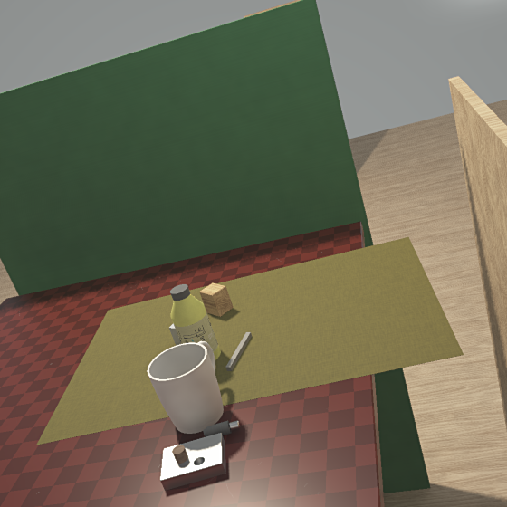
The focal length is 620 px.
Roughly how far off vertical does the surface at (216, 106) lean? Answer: 0 degrees
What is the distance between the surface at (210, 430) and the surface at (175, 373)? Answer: 11.3 centimetres
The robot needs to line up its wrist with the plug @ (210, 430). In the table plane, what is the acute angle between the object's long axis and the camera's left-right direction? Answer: 4 degrees
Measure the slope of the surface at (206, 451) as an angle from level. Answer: 0 degrees
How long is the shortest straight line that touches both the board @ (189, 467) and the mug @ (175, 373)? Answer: 3.4 centimetres
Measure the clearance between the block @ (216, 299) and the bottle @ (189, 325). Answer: 9.8 centimetres
